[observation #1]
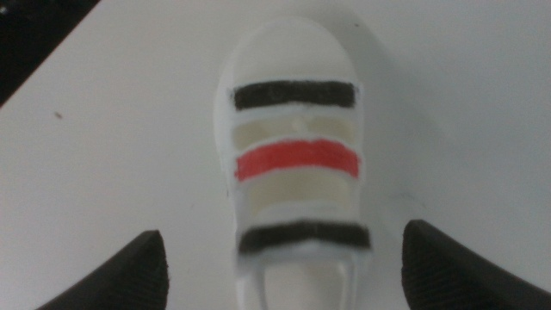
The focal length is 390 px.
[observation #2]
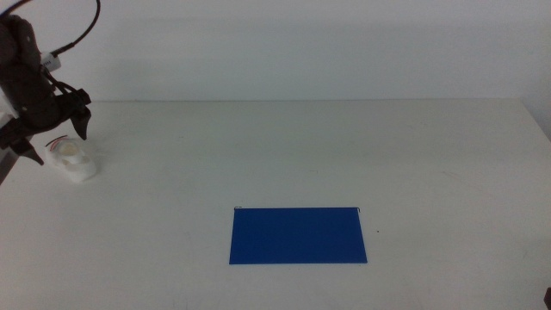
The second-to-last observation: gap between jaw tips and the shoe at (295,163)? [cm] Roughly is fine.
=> The straight-line distance between the gripper tips and the shoe at (295,163) is 3 cm.
